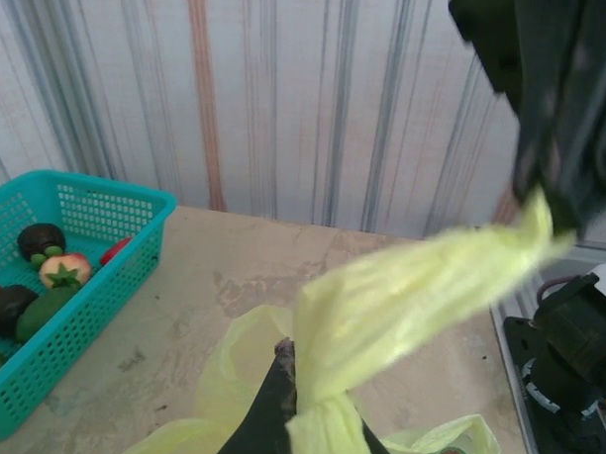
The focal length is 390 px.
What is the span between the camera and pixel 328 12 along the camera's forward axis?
1.776ft

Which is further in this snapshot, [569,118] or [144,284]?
[144,284]

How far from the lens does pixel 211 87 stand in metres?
0.632

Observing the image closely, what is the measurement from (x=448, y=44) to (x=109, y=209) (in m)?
0.549

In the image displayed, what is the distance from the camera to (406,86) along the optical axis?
22.80 inches

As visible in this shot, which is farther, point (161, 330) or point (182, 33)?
point (182, 33)

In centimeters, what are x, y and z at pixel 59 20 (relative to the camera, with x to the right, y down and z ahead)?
(-39.0, -33.2, 60.3)

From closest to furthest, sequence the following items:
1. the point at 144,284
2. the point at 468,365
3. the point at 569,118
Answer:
the point at 569,118 → the point at 468,365 → the point at 144,284

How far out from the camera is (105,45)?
24.40 inches

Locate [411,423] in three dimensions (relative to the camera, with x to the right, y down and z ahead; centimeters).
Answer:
(11.4, 20.7, 40.5)

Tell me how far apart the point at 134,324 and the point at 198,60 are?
0.414 metres

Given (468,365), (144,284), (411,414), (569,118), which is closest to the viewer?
(569,118)

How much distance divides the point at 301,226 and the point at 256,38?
307 mm

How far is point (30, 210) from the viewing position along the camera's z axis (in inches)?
22.66

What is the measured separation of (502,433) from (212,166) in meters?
0.593

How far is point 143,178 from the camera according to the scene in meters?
0.763

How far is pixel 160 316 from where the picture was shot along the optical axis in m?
0.501

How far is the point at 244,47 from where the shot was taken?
1.931 feet

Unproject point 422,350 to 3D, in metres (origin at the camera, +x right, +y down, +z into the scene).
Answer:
(0.147, 0.153, 0.479)

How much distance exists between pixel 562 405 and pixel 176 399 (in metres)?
0.407

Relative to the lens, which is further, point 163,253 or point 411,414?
point 163,253

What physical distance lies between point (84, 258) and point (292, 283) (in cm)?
29.1

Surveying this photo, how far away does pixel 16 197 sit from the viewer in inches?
21.85
